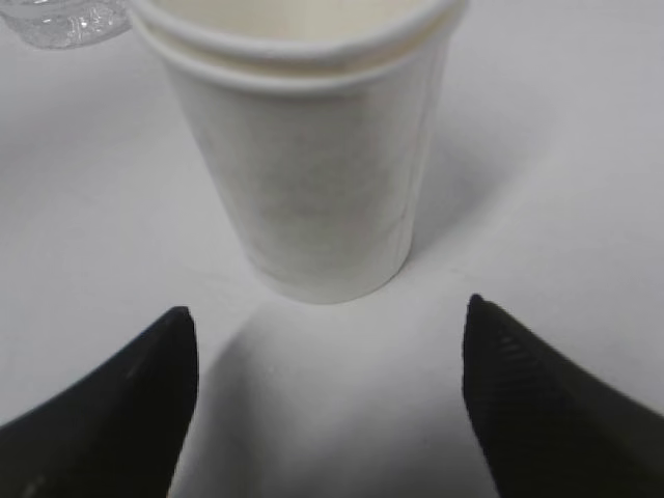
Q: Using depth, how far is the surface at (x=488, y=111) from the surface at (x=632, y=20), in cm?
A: 10.0
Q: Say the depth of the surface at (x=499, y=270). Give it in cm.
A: 15.4
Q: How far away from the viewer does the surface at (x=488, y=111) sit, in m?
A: 0.204
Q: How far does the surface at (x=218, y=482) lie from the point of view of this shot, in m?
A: 0.121
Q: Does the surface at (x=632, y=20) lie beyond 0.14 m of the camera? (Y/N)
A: Y.
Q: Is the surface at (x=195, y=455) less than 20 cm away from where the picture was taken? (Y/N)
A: Y.
